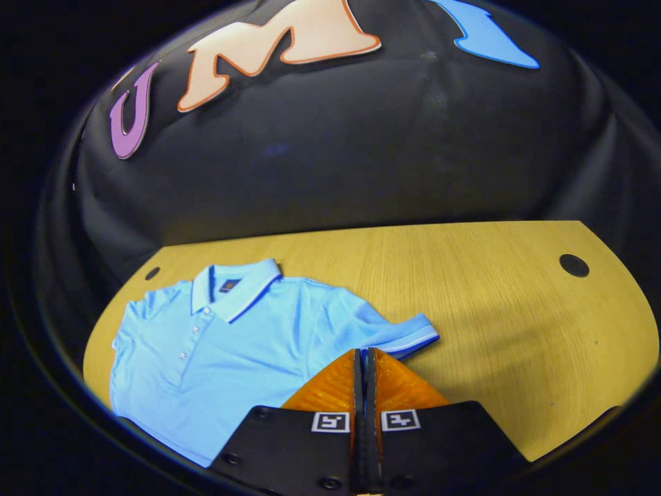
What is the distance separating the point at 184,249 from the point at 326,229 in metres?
0.435

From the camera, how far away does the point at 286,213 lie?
0.409 metres

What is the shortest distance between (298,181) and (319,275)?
18.2cm

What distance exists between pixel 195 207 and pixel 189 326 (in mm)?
305

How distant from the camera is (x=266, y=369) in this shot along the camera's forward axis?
18.3 cm

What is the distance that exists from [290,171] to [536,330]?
0.424 metres

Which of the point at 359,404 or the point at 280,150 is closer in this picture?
the point at 359,404

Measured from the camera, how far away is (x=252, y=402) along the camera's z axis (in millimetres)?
149

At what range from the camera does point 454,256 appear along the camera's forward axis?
271mm

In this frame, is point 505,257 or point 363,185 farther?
point 363,185

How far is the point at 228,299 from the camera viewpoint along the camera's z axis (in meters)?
0.295

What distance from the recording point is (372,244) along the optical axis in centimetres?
34.5

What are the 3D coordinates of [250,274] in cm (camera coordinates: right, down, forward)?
(-13.0, 4.7, 33.4)

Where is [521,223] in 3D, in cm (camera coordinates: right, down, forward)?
(35.1, -5.7, 29.2)

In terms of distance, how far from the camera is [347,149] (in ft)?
0.995

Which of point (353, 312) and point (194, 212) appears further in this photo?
point (194, 212)

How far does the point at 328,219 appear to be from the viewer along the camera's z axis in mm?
401

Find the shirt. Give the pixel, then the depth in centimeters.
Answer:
(220,351), 21.6 centimeters
